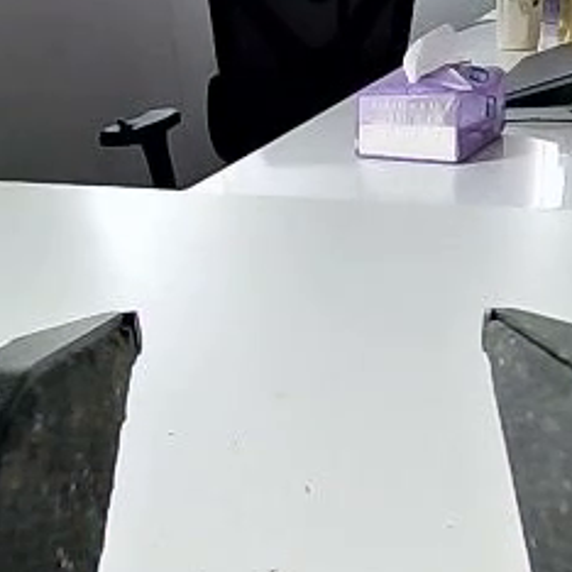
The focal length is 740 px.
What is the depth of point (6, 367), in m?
0.075
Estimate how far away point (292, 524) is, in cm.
23.5
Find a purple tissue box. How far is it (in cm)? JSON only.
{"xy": [448, 113], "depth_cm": 60.2}
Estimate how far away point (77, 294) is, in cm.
41.6
